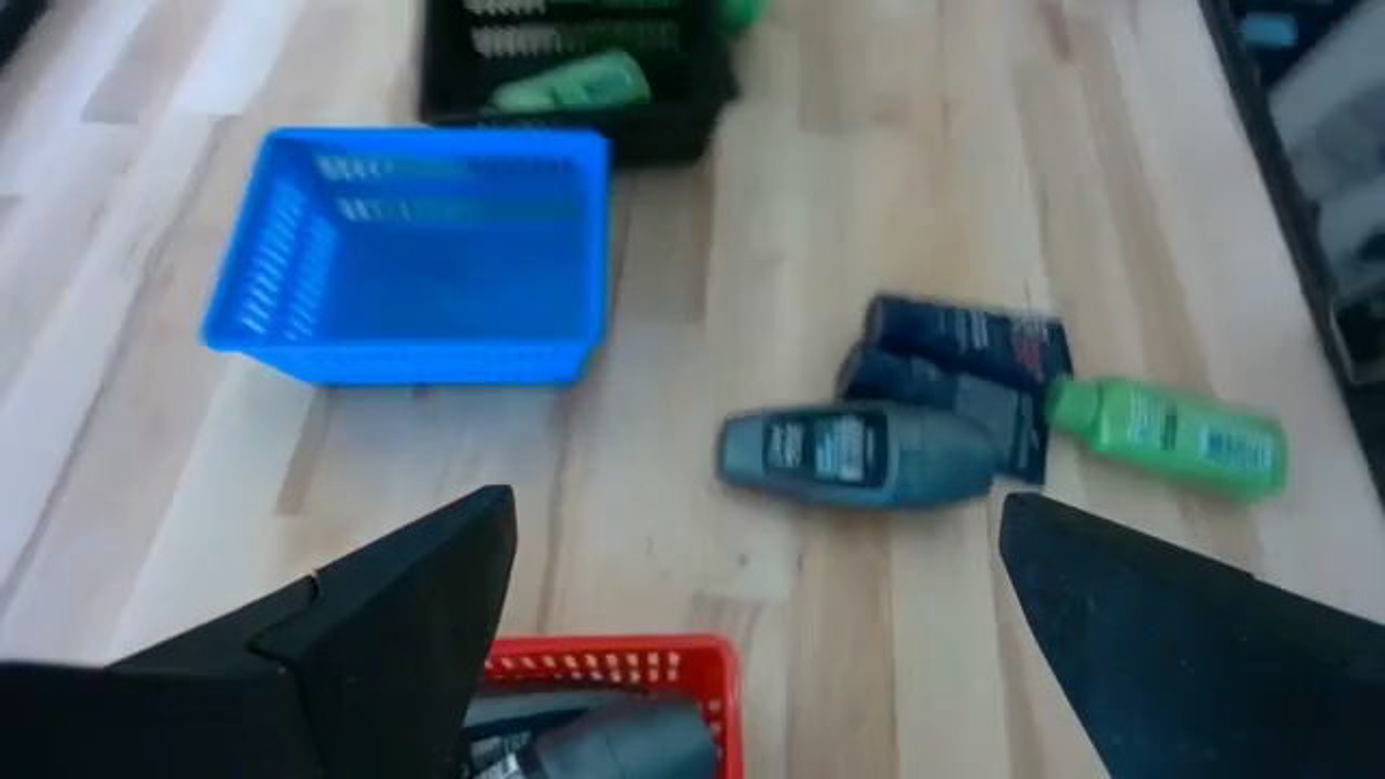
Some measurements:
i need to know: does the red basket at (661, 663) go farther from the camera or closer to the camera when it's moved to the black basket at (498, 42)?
Farther.
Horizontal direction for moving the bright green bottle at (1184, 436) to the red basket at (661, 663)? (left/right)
Left.
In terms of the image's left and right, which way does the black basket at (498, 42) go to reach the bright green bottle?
Right.
